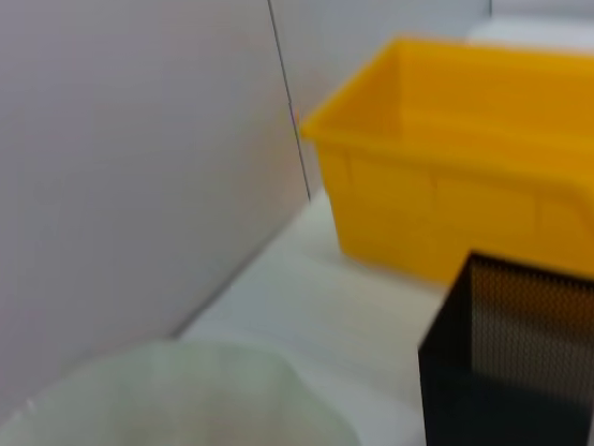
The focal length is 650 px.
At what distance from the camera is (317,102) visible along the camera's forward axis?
0.55 metres

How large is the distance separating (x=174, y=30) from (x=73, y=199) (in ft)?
0.40

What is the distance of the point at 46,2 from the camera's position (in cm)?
33.6

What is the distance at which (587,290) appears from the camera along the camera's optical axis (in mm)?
303

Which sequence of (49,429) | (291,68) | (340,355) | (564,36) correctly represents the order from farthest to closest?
(564,36) > (291,68) > (340,355) > (49,429)

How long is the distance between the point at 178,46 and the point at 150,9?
31mm

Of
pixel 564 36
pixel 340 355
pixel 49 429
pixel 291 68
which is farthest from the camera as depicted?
pixel 564 36

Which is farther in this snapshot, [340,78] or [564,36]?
[564,36]

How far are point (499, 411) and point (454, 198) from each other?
15.4 cm

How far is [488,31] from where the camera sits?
2.540 feet

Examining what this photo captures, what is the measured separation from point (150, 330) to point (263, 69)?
8.13 inches

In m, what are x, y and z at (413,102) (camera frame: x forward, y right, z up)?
(0.527, 0.093, 0.097)

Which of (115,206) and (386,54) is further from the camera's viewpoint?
(386,54)

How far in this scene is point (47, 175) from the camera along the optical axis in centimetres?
36.1

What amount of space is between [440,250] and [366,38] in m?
0.24

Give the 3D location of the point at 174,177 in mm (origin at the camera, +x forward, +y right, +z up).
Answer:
(438, -82, 31)

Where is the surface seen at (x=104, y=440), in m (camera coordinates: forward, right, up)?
(0.379, -0.111, -0.126)

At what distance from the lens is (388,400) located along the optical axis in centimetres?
39.8

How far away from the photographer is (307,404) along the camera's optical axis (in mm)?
342

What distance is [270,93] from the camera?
497 millimetres

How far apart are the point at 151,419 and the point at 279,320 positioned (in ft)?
0.39

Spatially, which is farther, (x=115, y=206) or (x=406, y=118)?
(x=406, y=118)

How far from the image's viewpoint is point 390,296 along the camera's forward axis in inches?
18.35
